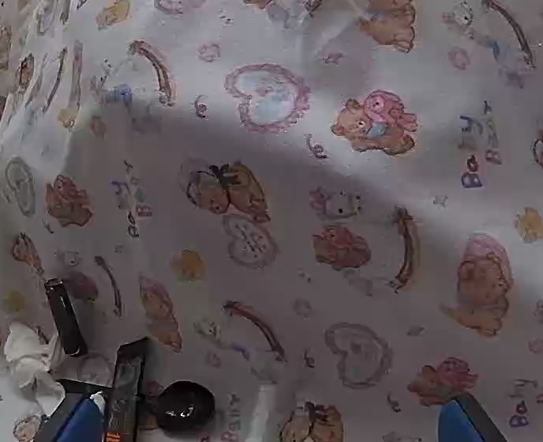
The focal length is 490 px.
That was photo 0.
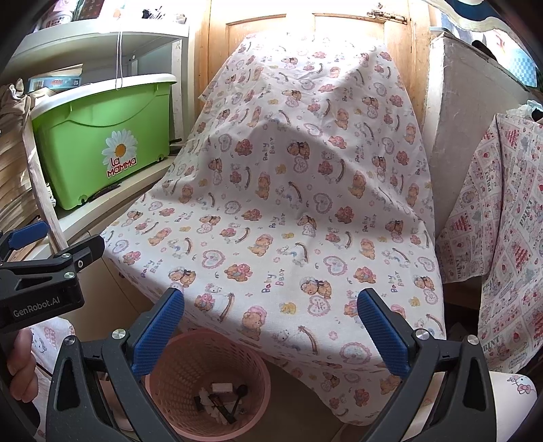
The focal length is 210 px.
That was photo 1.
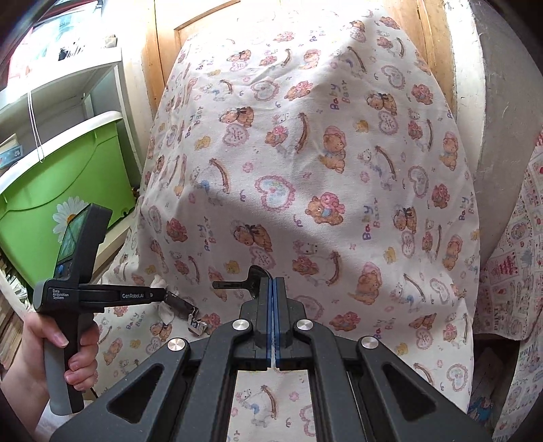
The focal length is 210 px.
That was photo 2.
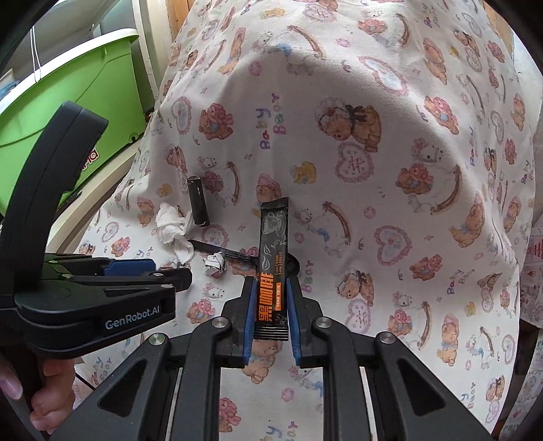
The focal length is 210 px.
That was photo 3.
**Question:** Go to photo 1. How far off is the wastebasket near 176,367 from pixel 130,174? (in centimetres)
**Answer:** 52.5 centimetres

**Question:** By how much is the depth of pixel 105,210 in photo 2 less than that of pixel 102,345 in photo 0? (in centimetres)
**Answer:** 12.0 centimetres

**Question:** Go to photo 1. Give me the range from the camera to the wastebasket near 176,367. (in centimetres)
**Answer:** 36.5 centimetres

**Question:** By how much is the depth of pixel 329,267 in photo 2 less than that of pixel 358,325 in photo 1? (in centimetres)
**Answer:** 3.0 centimetres

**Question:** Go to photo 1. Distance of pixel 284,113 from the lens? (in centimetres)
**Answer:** 31.2 centimetres

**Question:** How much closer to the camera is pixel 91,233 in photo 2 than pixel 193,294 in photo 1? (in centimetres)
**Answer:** 8.1 centimetres

